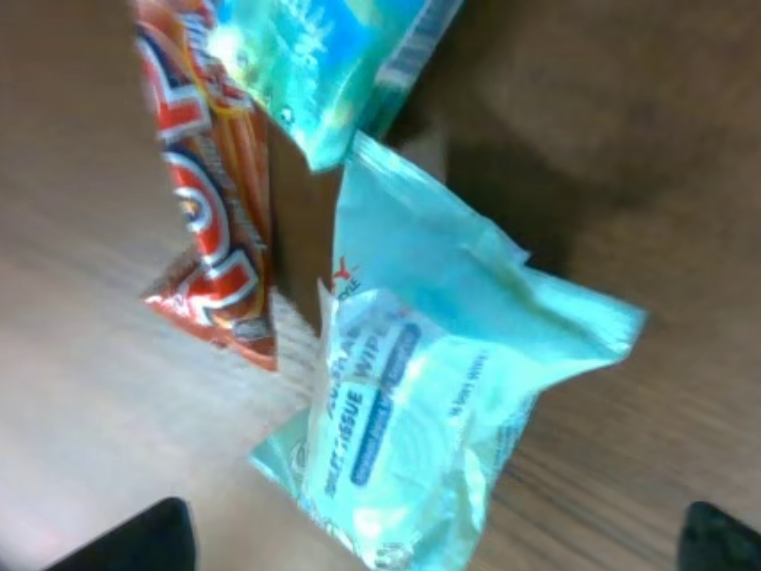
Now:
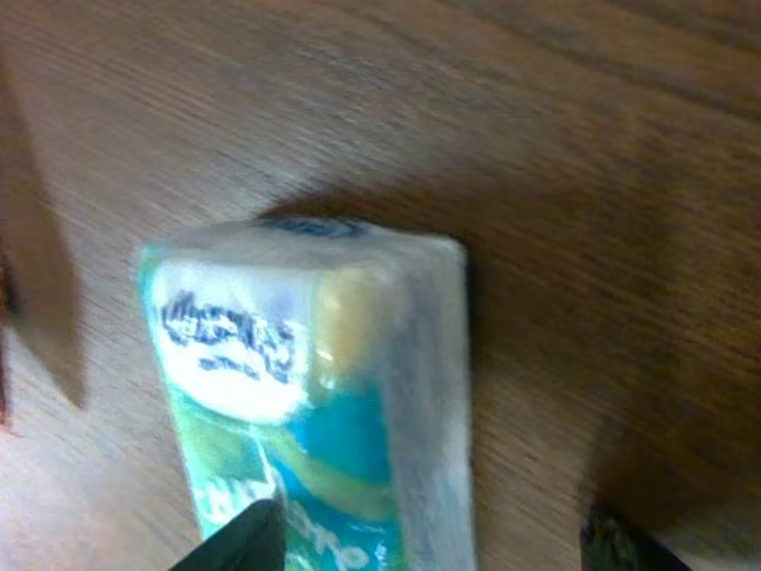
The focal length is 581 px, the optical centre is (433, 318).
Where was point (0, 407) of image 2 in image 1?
[269, 340]
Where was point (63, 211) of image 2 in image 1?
hidden
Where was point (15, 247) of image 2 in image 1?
[284, 196]
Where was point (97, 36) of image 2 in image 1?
out of view
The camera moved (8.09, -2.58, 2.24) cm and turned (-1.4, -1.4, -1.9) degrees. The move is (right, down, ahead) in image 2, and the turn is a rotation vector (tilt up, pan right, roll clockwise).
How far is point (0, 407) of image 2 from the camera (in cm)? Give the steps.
Match in image 1: (269, 340)
Lens distortion: small
With the camera's turn undone = (269, 340) rotated by (1.4, 1.4, 1.9) degrees = (284, 321)
Disparity in x = 284 − 0 = 284 px
Pixels from centre = 284 − 433 = -149 px
Depth = (focal length × move right − pixels from centre × move ahead) / disparity = (581 × 8.09 − (-149) × 2.24) / 284 = (4700.29 − (-333.76)) / 284 = 5034.05 / 284 = 17.7 cm
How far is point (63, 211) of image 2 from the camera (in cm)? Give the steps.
Match in image 1: hidden, so can't triangulate
Estimated depth ≈ 15.0 cm
